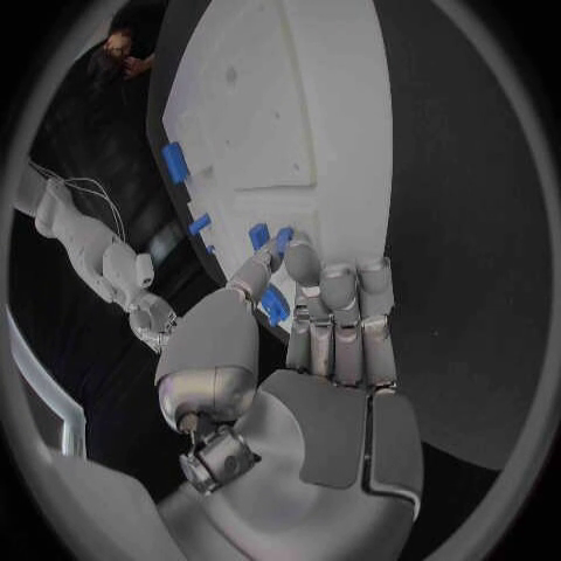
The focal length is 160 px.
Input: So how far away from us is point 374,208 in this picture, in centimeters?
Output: 8.3 centimeters
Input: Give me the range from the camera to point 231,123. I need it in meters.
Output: 0.108 meters
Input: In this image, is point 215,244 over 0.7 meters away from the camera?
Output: No
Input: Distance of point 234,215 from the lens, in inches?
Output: 8.0 inches
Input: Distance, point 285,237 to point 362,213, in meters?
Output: 0.057 meters
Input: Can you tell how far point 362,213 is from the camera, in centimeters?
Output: 9.0 centimeters
